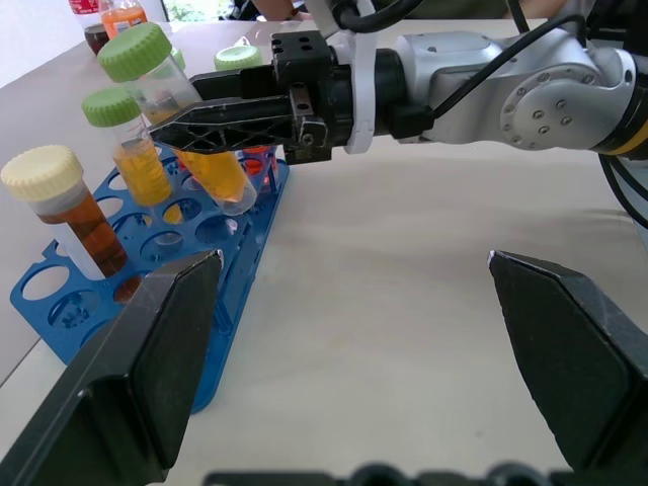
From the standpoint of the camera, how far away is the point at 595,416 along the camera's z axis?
65 mm

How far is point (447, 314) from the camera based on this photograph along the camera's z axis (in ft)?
0.827

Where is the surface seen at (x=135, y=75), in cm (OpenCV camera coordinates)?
(-9.2, -8.3, 19.1)

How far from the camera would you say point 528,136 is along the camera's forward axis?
0.727 feet

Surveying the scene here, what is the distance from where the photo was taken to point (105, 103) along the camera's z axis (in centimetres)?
22.8

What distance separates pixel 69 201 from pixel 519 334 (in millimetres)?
207

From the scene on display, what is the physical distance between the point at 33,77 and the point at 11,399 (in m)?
0.641

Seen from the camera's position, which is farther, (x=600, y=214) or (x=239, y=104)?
(x=600, y=214)

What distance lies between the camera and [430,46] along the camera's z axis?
0.208m

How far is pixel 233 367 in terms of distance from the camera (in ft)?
0.800

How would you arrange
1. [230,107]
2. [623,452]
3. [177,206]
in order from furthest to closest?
[177,206] → [230,107] → [623,452]

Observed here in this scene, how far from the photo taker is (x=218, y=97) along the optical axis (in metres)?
0.236

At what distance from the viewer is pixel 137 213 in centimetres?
27.3

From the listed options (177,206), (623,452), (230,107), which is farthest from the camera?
(177,206)

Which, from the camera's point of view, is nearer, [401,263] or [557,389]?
[557,389]

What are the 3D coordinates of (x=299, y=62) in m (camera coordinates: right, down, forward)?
(-0.013, -0.092, 0.198)

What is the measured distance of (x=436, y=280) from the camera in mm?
272

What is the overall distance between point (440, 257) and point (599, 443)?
0.226m

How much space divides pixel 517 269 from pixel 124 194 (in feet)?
0.910

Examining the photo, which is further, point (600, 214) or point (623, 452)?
point (600, 214)

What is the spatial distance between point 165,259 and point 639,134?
0.926 feet

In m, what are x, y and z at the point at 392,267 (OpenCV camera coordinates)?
(0.048, 0.015, 0.284)

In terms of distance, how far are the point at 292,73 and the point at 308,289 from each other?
141 mm
